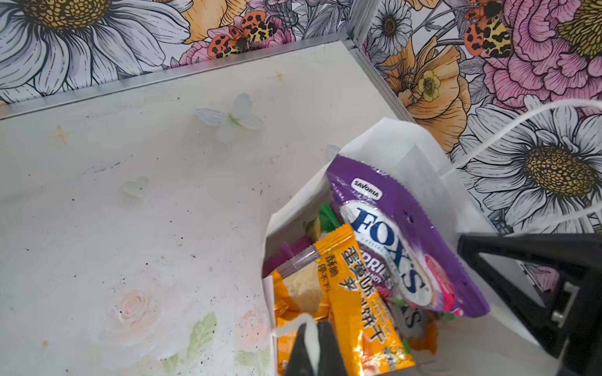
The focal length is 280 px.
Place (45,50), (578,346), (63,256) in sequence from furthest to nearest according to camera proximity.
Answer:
(45,50)
(63,256)
(578,346)

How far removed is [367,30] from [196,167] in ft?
1.83

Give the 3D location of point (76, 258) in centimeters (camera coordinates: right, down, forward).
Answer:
(-28.7, 8.5, 37.8)

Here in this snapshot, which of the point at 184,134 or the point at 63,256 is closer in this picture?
the point at 63,256

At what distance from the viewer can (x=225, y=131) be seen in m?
0.51

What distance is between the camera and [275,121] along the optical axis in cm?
54.4

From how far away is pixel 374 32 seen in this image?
0.71m

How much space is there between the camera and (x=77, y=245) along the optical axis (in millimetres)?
384

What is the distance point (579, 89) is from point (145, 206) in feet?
2.24

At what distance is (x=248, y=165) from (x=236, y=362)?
27.6 centimetres

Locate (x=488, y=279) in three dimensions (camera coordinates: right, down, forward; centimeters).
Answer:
(14.0, 6.4, 19.9)

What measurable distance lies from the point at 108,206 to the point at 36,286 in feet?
0.37

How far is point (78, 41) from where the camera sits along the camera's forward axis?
17.22 inches

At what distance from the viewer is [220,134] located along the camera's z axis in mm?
505

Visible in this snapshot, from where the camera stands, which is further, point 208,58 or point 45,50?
point 208,58

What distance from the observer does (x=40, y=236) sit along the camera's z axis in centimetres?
38.1

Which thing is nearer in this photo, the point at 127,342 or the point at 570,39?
the point at 127,342

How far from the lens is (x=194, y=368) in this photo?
13.92 inches

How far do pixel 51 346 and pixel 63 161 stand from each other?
233 millimetres

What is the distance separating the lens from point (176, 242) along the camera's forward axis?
412mm

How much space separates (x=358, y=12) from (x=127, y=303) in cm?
73.5

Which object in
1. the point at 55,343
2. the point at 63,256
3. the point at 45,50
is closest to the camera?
the point at 55,343

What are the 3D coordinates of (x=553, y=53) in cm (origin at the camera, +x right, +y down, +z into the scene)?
(40.4, -20.2, 41.5)
